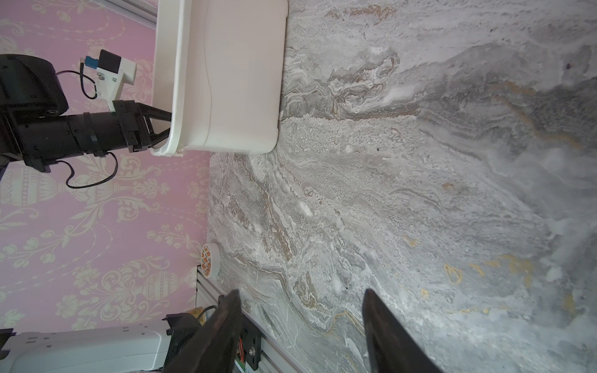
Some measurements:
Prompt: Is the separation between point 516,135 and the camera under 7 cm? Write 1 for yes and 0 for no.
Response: 0

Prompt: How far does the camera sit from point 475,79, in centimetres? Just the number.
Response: 18.5

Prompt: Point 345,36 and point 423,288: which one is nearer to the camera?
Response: point 423,288

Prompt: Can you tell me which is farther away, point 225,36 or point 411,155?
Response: point 225,36

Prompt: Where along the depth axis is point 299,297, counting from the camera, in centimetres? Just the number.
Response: 34.0

